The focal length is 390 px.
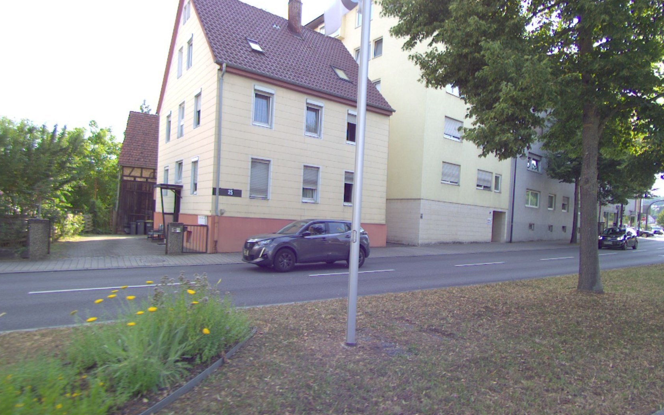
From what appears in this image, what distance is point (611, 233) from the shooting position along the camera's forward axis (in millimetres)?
26672

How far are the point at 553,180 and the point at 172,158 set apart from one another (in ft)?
102

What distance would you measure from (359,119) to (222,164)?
1179 cm

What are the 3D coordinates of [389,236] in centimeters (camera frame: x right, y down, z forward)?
(356, 173, 2396)

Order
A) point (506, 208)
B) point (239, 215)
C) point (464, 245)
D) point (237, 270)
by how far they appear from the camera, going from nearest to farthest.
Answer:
point (237, 270) < point (239, 215) < point (464, 245) < point (506, 208)

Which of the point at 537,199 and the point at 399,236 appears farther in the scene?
the point at 537,199

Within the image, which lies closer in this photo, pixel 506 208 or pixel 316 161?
pixel 316 161

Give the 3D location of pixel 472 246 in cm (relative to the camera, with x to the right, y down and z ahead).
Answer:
(784, 211, 2170)

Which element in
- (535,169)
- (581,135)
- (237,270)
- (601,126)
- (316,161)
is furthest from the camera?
(535,169)

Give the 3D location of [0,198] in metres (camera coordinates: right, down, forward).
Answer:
(-11.03, -0.28, 12.67)

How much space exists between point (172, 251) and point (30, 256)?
4.16 metres

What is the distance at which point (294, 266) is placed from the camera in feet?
38.6

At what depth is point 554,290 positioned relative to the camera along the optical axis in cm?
722

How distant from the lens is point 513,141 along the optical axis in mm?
5692

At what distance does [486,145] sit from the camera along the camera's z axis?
586 centimetres

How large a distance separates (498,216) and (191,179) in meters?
21.9

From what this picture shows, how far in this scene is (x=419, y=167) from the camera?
22.4 m

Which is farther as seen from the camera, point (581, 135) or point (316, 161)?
point (316, 161)

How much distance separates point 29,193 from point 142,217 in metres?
13.6

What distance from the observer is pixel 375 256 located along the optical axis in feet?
43.2

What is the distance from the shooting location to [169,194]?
19.7 m

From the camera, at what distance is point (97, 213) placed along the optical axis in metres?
26.1

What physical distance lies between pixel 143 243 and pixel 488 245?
1869 cm
